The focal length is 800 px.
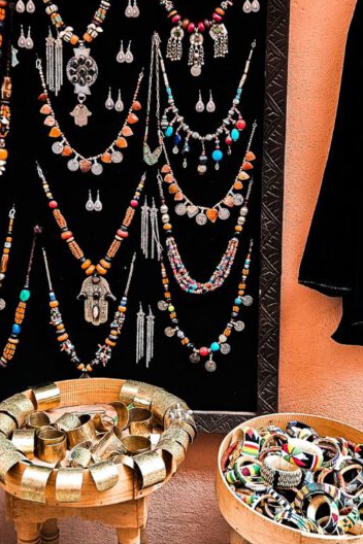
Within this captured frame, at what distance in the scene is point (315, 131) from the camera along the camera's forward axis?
7.51 ft

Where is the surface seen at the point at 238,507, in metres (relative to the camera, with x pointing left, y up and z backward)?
(-0.14, -0.60, -2.02)

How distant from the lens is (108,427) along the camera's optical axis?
223 cm

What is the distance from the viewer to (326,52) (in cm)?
224

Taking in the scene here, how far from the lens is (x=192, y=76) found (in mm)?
2270

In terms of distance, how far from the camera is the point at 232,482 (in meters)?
2.14

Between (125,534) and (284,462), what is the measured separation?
1.56 feet

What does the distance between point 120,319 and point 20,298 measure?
31cm

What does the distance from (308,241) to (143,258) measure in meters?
0.49

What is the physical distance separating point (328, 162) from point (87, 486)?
109cm

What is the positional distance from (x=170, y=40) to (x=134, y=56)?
11 cm

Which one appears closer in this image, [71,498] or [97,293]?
[71,498]

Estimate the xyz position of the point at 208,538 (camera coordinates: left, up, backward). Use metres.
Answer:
(-0.09, -0.87, -2.61)

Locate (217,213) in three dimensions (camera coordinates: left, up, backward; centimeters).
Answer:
(-10, 17, -233)

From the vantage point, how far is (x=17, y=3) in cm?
226

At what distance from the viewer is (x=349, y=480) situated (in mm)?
2167

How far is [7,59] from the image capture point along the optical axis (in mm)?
2305

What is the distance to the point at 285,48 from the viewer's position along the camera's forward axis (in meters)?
2.22

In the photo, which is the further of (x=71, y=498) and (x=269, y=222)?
(x=269, y=222)

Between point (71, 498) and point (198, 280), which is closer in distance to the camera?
point (71, 498)

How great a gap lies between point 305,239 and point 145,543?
102 cm
